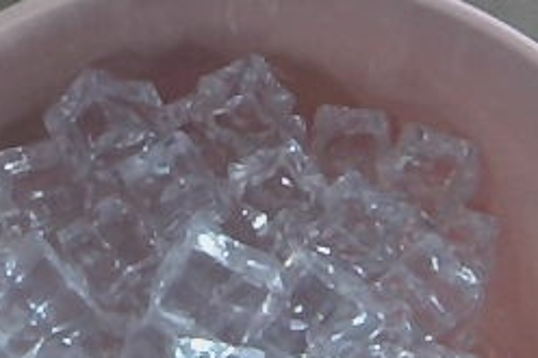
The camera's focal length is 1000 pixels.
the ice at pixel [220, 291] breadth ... 0.029 m.
